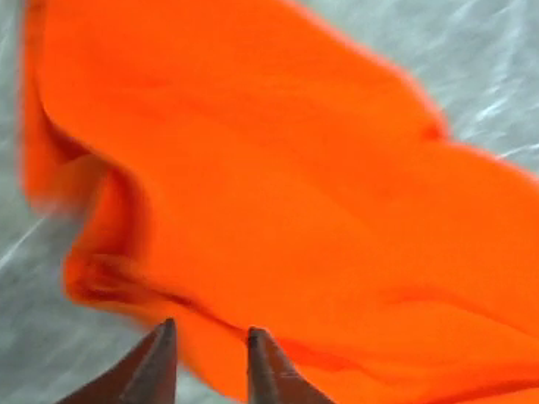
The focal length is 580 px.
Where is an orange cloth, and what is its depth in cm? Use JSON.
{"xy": [260, 174], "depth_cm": 31.0}
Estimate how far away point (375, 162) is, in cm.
33.9
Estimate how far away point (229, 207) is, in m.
0.305
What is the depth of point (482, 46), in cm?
40.5
